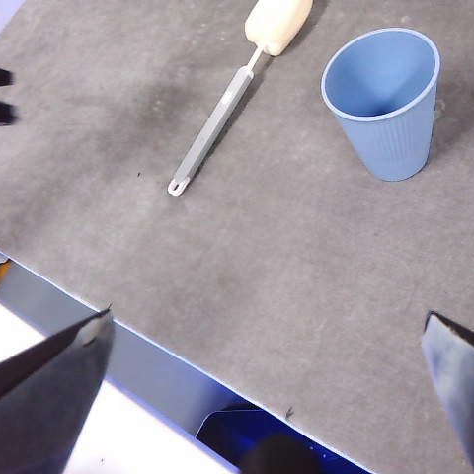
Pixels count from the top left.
grip width for the cup: 8.1 cm
the cup span: 11.4 cm
camera proximity the brush vs the cup: the cup
